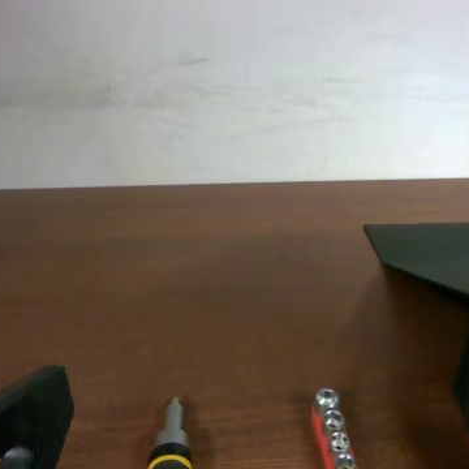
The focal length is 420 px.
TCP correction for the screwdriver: 6 cm left, 14 cm down.
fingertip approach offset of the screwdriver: 10 cm.
